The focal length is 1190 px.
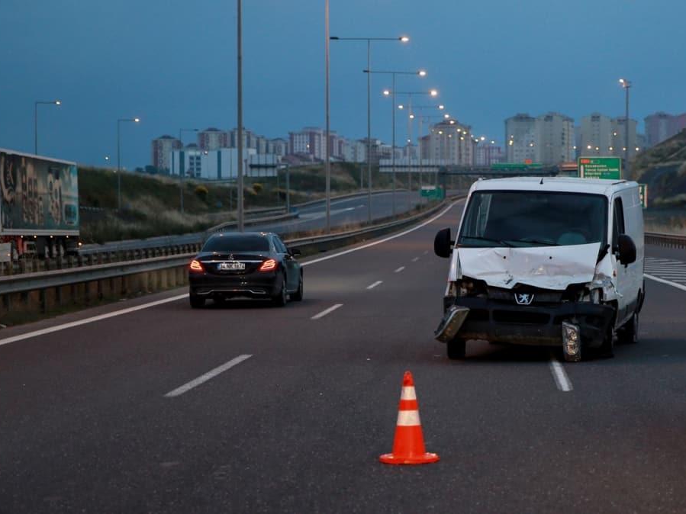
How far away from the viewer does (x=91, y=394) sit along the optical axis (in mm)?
11248

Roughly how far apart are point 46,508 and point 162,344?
909cm

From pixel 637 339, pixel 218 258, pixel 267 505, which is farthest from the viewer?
pixel 218 258

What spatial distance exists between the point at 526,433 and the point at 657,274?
83.4 ft

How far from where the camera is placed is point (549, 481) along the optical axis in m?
7.38

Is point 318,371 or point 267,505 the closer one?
point 267,505

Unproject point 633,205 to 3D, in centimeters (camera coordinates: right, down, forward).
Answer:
(405, -72, 1658)

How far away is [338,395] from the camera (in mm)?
11158

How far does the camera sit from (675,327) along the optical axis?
1796cm

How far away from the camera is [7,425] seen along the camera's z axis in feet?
31.4

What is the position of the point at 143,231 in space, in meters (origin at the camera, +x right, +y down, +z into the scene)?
(-12.03, -1.54, 72.00)

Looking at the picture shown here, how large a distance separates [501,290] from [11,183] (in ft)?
79.5

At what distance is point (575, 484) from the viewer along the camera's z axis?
728 centimetres

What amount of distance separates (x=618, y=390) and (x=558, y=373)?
4.63 feet

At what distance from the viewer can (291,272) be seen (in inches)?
915

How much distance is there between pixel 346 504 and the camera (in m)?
6.81

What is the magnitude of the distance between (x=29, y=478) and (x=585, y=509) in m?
3.45

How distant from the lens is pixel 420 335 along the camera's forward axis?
16.8m

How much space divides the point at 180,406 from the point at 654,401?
4219 mm

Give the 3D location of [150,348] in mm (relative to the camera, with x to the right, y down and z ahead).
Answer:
(-2467, 1170, 15351)

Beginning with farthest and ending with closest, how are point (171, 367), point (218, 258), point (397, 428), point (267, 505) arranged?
point (218, 258), point (171, 367), point (397, 428), point (267, 505)

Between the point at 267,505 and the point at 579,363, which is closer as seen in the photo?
the point at 267,505

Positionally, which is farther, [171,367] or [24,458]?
[171,367]
